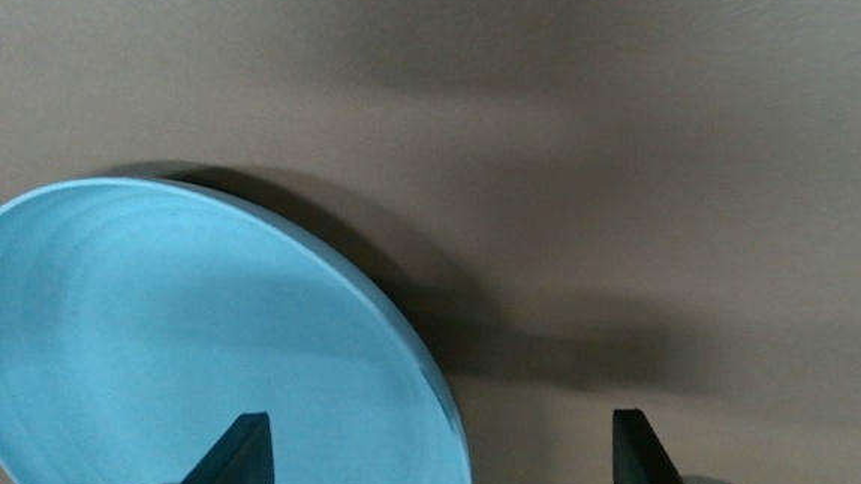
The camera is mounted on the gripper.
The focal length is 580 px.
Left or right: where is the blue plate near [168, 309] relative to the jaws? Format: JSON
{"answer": "left"}

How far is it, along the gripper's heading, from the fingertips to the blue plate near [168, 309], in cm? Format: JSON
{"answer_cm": 5.6}

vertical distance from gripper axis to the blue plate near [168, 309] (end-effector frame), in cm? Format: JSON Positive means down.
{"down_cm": -1.5}

